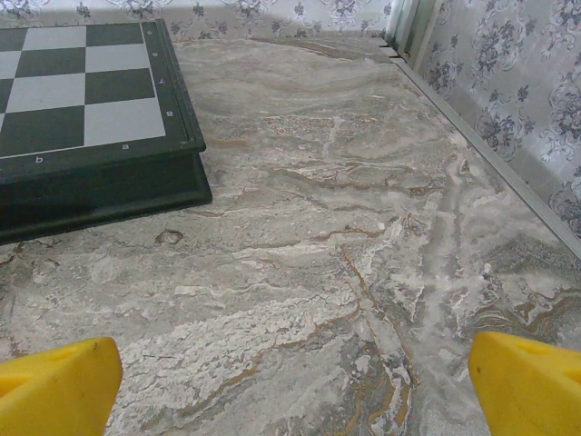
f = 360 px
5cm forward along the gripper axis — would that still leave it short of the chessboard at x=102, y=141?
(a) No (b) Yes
(b) Yes
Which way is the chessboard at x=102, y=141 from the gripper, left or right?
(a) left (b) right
(a) left
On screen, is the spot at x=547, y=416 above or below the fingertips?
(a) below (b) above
(a) below
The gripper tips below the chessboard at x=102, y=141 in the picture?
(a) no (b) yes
(b) yes
